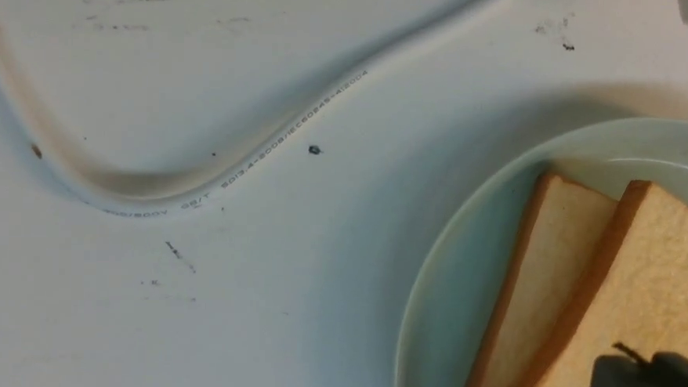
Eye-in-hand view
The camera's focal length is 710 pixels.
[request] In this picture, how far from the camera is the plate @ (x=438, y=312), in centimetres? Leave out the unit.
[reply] 25.9
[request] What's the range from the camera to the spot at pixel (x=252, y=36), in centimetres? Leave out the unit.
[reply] 26.0
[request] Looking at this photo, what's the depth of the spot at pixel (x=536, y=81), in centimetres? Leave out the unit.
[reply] 26.7
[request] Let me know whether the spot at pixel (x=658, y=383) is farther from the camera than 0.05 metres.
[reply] yes
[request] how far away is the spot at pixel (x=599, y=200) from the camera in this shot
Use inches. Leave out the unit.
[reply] 9.7
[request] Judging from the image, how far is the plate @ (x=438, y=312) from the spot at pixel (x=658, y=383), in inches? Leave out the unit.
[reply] 6.2
